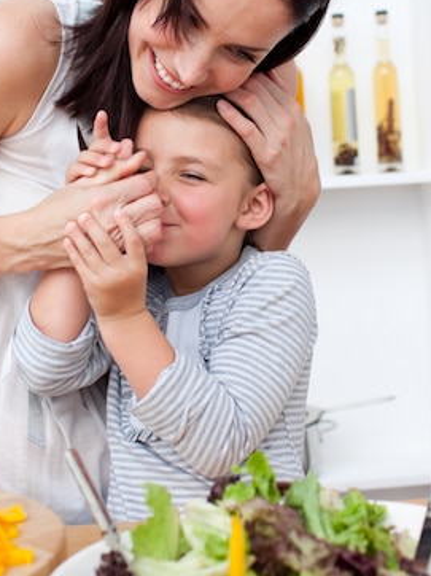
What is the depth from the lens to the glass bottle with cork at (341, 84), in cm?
276.6
